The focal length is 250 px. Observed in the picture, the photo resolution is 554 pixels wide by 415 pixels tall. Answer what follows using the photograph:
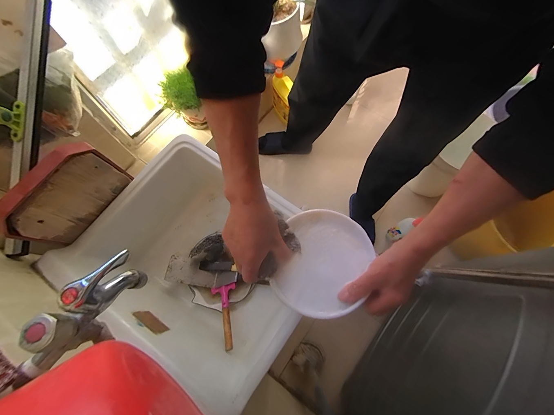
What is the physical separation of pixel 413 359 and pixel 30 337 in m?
0.722

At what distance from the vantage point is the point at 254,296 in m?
0.709

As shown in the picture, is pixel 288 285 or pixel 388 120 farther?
pixel 388 120

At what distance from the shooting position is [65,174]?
43.0 centimetres

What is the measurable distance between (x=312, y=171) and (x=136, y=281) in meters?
0.871

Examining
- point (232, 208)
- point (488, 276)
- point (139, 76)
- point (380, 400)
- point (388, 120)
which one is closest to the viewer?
point (232, 208)

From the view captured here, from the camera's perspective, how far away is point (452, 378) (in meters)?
0.510

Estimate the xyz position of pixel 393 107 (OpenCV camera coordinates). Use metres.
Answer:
(0.437, -0.374, 0.953)

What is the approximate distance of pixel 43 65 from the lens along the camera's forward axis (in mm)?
478

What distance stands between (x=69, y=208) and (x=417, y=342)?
33.07 inches

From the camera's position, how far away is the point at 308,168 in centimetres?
107.0

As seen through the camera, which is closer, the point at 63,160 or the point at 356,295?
the point at 356,295

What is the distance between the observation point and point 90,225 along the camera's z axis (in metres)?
0.564

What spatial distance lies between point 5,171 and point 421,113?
37.72 inches

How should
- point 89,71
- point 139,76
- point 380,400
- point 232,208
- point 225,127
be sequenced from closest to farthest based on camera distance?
1. point 225,127
2. point 232,208
3. point 380,400
4. point 89,71
5. point 139,76

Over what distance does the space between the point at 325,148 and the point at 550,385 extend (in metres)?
0.883

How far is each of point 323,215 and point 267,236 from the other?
11.2cm

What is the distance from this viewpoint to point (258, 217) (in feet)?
1.090

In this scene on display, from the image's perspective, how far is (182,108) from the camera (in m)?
0.850

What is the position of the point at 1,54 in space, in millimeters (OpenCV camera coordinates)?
(-487, -271, 451)

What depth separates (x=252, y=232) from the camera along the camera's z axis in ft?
1.081

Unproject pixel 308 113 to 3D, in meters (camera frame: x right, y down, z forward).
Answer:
(0.099, -0.297, 0.804)

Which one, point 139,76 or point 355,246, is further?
point 139,76
